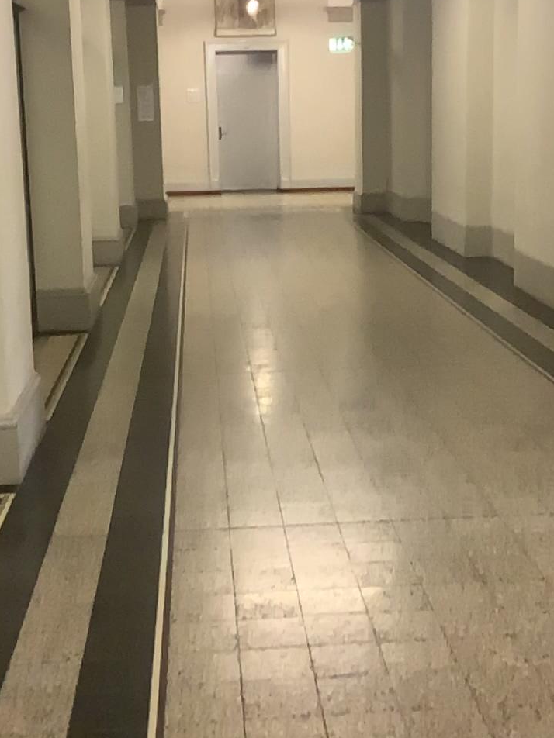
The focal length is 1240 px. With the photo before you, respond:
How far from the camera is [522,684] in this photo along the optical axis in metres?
3.32

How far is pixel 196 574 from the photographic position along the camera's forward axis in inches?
164

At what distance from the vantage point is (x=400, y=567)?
13.6 ft

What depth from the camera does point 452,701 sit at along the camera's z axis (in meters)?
3.24

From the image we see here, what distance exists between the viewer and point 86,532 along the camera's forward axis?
15.0 ft
